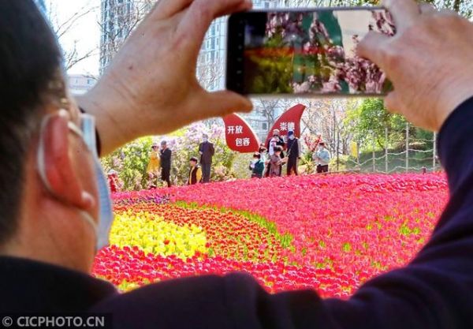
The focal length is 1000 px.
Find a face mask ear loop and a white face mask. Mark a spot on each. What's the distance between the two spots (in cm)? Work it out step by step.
Face mask ear loop: at (42, 166), depth ≈ 84.7 cm
White face mask: at (98, 174), depth ≈ 92.4 cm
Difference in the image plane ≈ 3.8 cm
Depth difference = 92.4 - 84.7 = 7.7 cm
Straight-line distance = √(difference in the image plane² + depth difference²) = √(3.8² + 7.7²) = 8.6 cm
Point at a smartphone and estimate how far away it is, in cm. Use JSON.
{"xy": [304, 53], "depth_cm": 108.3}
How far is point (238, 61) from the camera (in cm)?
107.0
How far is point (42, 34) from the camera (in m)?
0.854
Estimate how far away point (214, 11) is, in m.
1.038
